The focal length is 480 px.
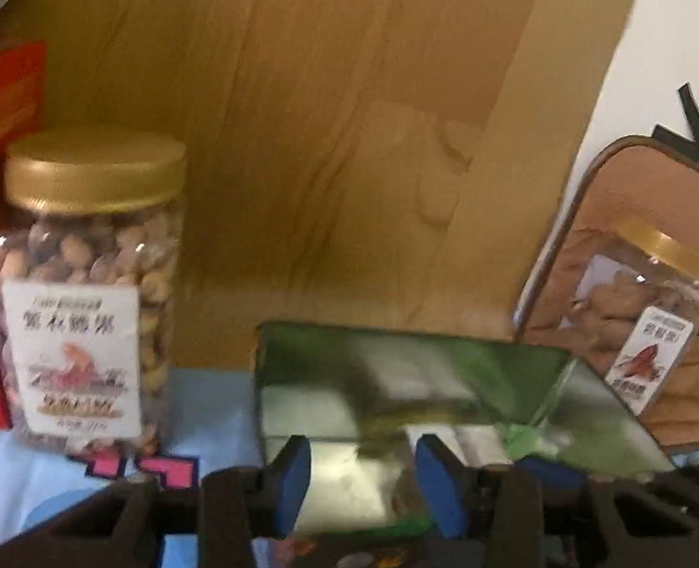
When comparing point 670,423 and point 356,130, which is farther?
point 670,423

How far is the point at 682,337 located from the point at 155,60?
421mm

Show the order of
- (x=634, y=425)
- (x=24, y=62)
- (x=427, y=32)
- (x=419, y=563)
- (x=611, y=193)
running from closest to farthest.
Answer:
1. (x=419, y=563)
2. (x=24, y=62)
3. (x=634, y=425)
4. (x=427, y=32)
5. (x=611, y=193)

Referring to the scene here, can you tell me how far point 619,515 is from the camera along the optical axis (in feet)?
0.244

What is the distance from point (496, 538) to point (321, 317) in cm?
31.5

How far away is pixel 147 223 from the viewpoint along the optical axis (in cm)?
19.1

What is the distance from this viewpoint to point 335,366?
0.237 meters

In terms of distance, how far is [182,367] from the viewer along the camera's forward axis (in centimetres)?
30.7

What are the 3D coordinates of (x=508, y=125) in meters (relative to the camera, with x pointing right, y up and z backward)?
(0.116, 0.120, -0.326)

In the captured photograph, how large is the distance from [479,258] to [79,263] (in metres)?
0.302

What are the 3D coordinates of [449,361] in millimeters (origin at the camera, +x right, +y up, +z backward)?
(55, -43, -257)

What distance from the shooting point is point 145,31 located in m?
0.245

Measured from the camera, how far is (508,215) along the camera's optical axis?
1.202 ft

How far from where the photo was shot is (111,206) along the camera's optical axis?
17.3 cm

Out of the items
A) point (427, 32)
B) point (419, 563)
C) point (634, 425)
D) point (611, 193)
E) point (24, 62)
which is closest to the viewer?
point (419, 563)

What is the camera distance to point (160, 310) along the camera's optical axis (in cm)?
20.0

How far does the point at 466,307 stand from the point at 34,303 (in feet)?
1.091

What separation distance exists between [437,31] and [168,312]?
23.9 cm

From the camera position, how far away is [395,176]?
1.092 feet

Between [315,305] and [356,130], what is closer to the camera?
[356,130]

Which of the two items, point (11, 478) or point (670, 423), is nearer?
point (11, 478)

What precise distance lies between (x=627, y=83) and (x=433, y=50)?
0.175m

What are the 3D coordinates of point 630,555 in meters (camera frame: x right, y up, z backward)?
(0.043, -0.040, -0.054)
